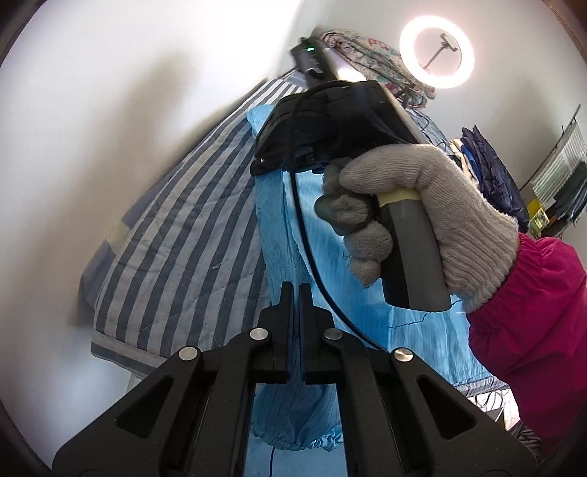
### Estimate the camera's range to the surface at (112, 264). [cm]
16.8

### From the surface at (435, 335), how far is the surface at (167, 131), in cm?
45.5

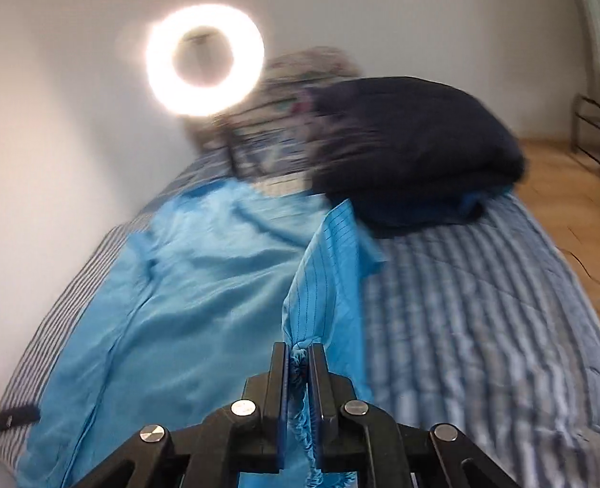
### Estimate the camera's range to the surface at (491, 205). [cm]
41.1

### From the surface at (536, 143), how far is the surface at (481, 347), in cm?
191.3

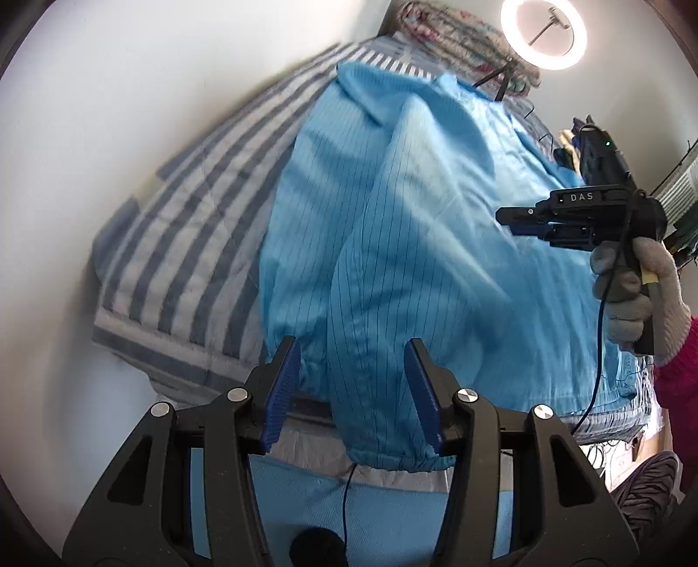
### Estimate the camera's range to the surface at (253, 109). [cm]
23.1

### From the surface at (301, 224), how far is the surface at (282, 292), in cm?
5.4

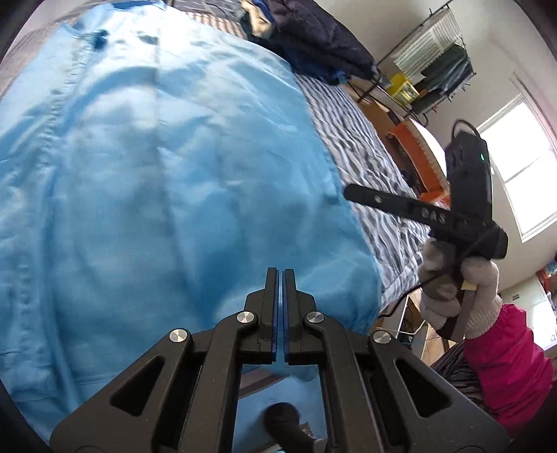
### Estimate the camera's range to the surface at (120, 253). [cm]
11.9

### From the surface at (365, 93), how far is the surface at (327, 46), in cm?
179.3

